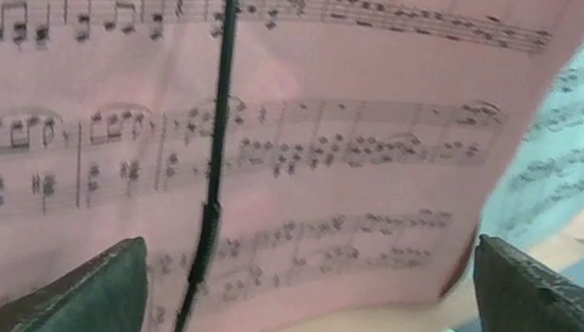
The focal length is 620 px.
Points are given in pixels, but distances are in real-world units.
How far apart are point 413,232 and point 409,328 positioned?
0.137ft

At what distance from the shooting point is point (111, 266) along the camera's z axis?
4.92 inches

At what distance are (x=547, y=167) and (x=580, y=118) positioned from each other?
27 millimetres

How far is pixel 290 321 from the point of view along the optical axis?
9.42 inches

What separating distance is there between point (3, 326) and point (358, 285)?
0.176 meters

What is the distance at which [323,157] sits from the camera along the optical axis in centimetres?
21.0

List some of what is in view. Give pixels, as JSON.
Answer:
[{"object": "pink page", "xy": [178, 72]}]

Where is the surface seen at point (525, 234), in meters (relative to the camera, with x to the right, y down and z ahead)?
(0.110, 0.032, 0.285)

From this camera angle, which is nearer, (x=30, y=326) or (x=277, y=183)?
(x=30, y=326)

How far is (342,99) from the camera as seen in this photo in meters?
0.200

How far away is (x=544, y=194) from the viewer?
0.281m

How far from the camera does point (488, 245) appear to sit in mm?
137

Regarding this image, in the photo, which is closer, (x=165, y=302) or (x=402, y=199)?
(x=165, y=302)

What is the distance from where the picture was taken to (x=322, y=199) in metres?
0.222

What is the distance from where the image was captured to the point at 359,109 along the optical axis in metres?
0.206

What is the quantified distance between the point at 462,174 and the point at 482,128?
0.068 ft

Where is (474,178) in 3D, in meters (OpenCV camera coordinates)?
(0.073, 0.005, 0.245)

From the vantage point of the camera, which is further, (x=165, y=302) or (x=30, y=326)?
(x=165, y=302)
